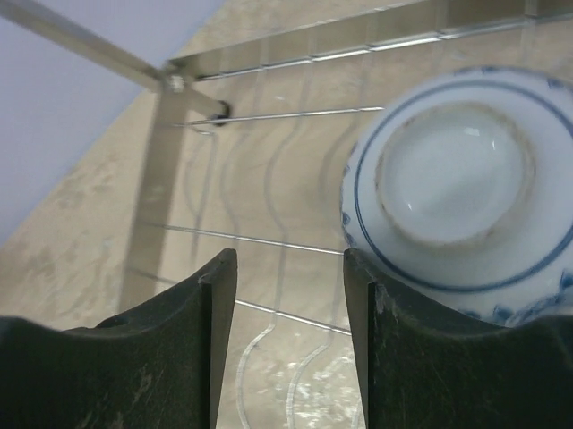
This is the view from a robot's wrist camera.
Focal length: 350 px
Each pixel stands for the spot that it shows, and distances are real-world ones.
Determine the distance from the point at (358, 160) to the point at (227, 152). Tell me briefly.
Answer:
187mm
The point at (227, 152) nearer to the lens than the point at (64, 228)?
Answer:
yes
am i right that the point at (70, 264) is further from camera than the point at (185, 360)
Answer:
yes
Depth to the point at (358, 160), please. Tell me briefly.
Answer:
Its depth is about 152mm.
